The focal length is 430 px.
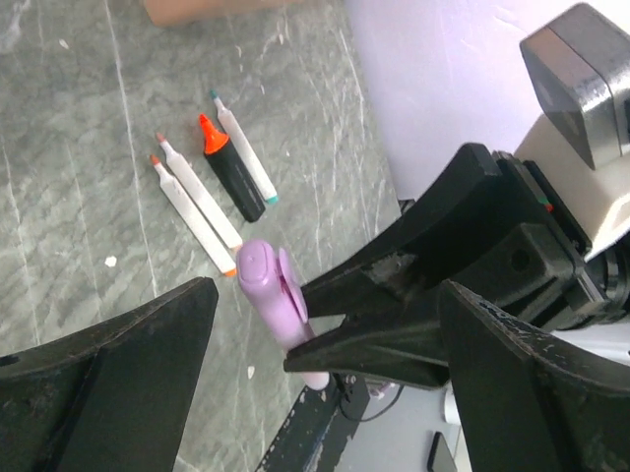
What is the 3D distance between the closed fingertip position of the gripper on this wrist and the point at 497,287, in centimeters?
6.3

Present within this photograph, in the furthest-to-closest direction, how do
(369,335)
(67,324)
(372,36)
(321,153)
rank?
(372,36) → (321,153) → (67,324) → (369,335)

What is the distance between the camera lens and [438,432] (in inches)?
31.19

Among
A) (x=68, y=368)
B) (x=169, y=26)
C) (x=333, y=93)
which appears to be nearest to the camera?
(x=68, y=368)

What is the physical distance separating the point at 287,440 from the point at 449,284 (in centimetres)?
33.2

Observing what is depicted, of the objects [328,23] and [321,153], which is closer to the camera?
[321,153]

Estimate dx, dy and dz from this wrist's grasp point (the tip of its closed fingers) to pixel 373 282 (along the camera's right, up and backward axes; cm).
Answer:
(2.5, -0.4, -5.6)

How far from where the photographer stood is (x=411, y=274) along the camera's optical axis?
20.6cm

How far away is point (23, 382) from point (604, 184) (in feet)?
0.550

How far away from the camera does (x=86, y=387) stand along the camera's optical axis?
79 mm

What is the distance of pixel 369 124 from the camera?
632 mm

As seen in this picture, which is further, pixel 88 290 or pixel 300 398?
pixel 300 398

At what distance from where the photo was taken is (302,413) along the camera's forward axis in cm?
43.0

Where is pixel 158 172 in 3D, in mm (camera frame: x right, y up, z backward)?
(-107, 44, -301)

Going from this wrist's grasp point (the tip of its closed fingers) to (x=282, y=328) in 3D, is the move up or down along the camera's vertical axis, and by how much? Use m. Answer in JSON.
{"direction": "down", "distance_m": 0.020}

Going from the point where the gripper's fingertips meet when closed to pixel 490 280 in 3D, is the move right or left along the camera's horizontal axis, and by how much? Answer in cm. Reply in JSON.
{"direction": "right", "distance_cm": 6.1}

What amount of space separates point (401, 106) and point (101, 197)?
0.526 metres

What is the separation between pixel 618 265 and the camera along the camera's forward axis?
0.599 feet

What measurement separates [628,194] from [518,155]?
5.6 cm

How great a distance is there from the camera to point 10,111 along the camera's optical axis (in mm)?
232

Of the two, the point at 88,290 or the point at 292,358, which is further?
the point at 88,290

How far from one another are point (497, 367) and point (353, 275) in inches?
4.41

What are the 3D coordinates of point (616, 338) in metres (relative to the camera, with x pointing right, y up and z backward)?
(0.307, -0.105, -0.409)

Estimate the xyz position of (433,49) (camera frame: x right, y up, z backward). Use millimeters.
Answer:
(176, 275, -616)

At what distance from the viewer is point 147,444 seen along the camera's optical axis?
0.103m

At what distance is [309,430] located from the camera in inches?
17.19

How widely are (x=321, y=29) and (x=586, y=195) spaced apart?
1.501 feet
